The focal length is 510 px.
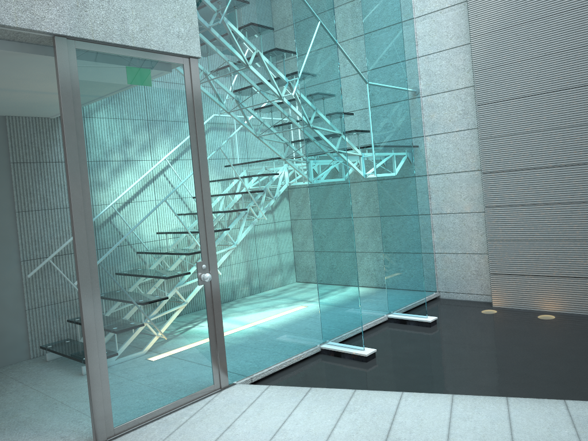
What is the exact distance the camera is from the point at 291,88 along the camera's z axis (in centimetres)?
377

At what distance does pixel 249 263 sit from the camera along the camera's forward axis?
3.37 meters

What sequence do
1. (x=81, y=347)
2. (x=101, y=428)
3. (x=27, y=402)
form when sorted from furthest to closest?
(x=81, y=347) > (x=27, y=402) > (x=101, y=428)

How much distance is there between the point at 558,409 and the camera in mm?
2478

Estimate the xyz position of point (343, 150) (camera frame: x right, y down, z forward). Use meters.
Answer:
(0.35, -0.37, 3.60)

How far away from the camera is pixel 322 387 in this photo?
3.17 metres

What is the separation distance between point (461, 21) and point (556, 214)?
2.02m

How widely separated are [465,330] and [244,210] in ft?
6.86

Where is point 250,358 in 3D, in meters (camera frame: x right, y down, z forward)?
(-0.29, 1.02, 3.33)

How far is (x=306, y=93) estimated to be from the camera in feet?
12.4

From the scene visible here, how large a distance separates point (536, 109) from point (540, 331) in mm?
1834

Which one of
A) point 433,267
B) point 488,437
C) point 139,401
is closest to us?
point 488,437

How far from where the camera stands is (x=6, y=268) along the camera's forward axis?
4.09 meters

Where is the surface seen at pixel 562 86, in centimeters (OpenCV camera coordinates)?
(221, -96, 418)

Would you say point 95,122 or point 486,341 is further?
point 486,341

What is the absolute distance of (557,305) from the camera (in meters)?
4.33

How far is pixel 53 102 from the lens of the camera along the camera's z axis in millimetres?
3806

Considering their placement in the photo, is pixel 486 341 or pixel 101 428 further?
pixel 486 341

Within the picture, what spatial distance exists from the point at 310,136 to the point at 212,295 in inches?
55.3

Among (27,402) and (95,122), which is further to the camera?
(27,402)

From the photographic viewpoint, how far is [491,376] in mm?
3108

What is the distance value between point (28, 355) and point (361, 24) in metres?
3.97

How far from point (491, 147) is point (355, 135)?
1.30 m
